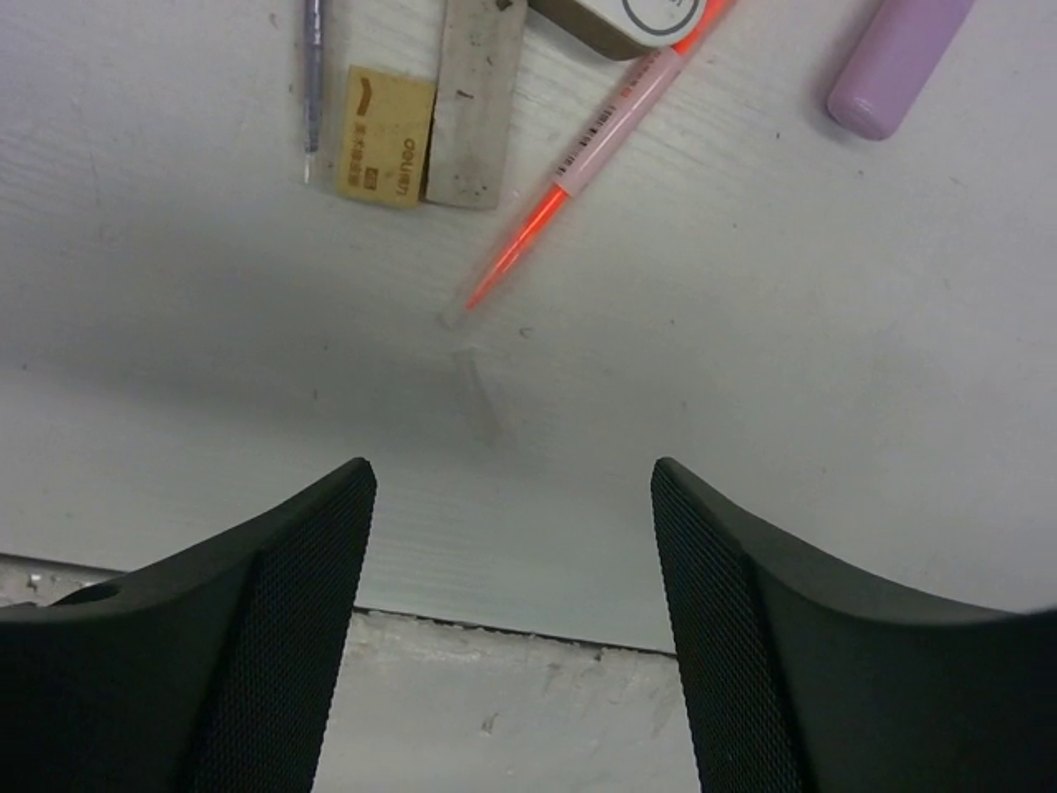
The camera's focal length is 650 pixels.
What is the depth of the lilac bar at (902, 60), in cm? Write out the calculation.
True span ≈ 2.3 cm
Edge pixels: (862, 35), (928, 76)
Span in the image = sqrt((928 - 862)^2 + (76 - 35)^2) = 78 px
Depth = focal length * true span / span in the image = 650 * 2.3 / 78 = 19.2 cm
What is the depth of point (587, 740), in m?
0.274
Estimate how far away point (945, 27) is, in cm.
18.4
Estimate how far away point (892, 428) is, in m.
0.255
